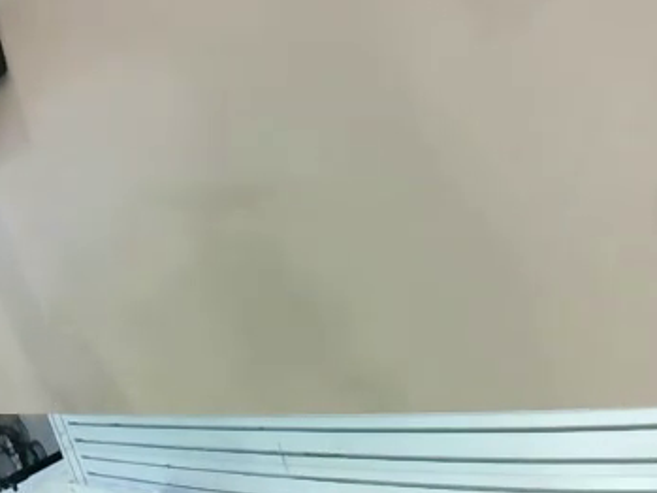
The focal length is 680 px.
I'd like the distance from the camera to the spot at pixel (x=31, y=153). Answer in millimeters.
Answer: 631 millimeters
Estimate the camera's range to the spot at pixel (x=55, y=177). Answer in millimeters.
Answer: 615 millimeters
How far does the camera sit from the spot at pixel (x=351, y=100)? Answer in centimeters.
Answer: 41.8 centimeters
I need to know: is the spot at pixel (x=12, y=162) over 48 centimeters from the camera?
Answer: Yes
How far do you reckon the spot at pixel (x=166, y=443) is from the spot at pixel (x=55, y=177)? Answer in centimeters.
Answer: 41.9 centimeters
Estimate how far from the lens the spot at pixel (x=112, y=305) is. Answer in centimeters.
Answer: 61.5 centimeters
